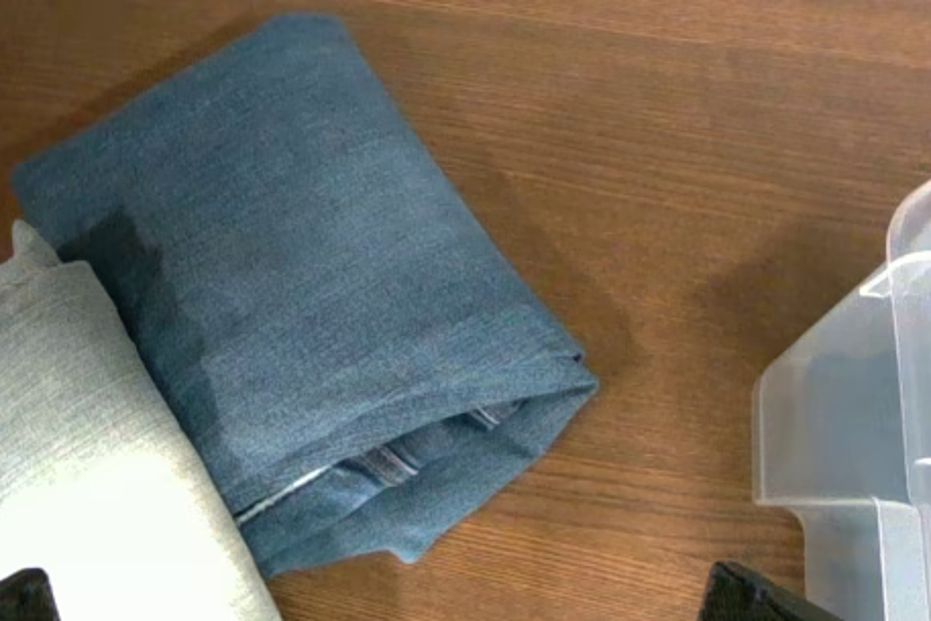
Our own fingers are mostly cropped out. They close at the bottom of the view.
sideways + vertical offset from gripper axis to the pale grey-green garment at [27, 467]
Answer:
left: 13.6 cm, then down: 7.2 cm
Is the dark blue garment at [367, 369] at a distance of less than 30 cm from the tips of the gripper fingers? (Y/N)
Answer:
Y
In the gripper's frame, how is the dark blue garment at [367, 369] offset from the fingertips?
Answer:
left: 0.7 cm, then down: 4.5 cm, then forward: 16.6 cm
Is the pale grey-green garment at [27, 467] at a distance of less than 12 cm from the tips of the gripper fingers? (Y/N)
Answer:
N
